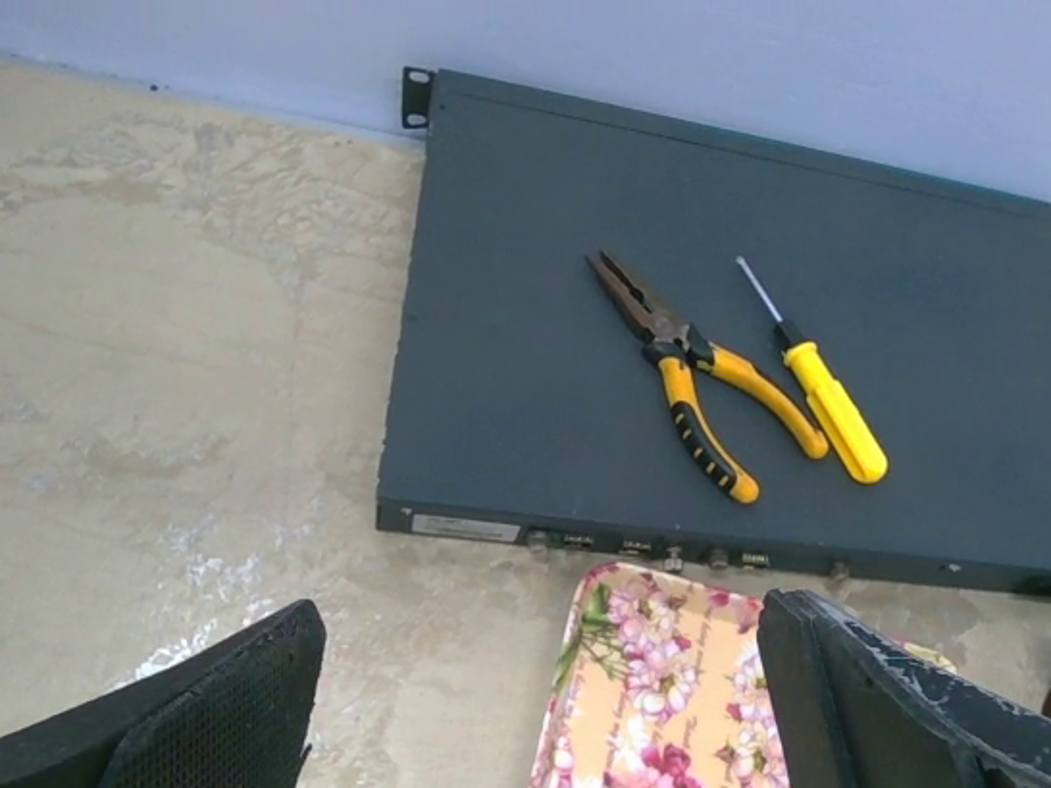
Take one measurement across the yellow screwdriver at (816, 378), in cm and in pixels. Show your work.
Physical size ≈ 12.2 cm
Edges: (767, 293), (876, 480)
Size in the image = √((876 - 767)² + (480 - 293)²) = 216 px
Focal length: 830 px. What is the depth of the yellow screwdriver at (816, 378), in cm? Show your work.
Distance from the camera = focal length · physical size / size in the image = 830 · 12.2 / 216 = 46.9 cm
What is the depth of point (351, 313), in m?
0.455
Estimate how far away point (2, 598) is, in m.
0.349
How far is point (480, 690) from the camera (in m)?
0.381
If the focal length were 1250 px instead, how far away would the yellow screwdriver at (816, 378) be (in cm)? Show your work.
Distance from the camera = focal length · physical size / size in the image = 1250 · 12.2 / 216 = 70.6 cm
